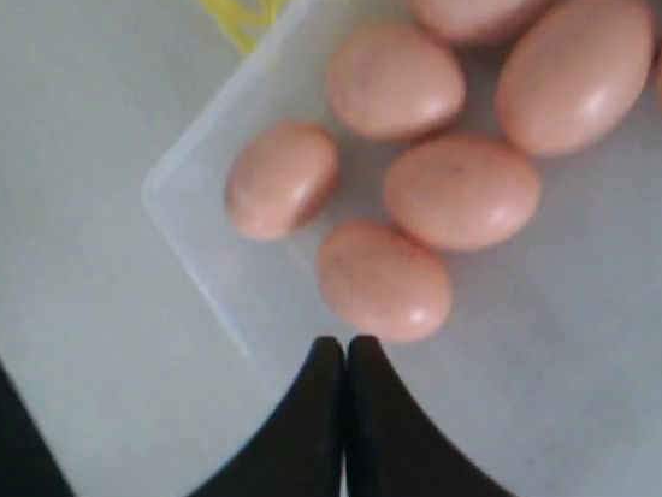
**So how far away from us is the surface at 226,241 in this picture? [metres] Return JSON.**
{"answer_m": 0.304}

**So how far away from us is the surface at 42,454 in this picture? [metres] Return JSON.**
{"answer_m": 0.390}

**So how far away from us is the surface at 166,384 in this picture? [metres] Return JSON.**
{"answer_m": 0.332}

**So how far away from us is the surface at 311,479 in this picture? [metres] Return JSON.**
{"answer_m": 0.072}

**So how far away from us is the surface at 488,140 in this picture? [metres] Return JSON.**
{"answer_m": 0.218}

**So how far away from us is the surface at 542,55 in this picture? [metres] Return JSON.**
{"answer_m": 0.196}

